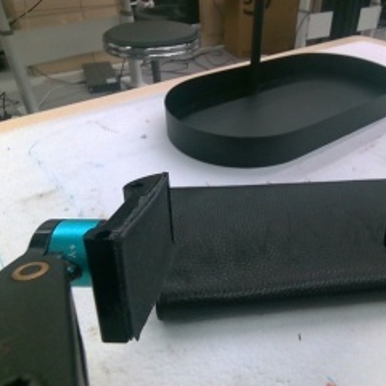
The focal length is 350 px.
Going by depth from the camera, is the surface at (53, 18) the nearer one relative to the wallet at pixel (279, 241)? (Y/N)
N.

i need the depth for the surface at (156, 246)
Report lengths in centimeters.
9.4 cm.

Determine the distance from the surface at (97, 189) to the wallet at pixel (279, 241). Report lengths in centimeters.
15.4 cm.

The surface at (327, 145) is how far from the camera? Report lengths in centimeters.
31.9 cm.

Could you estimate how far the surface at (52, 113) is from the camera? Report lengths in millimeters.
425 mm.

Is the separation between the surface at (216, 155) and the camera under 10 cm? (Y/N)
N.

